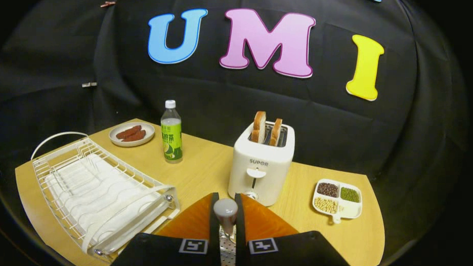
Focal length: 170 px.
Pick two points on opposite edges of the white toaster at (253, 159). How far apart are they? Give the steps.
True size ≈ 11.3 cm
Endpoints: (233, 154), (289, 168)
Apparent size = sqrt((289 - 233)^2 + (168 - 154)^2) = 58 px
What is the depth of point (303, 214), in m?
0.318
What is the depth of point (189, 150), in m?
0.579
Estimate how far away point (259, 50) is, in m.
0.537
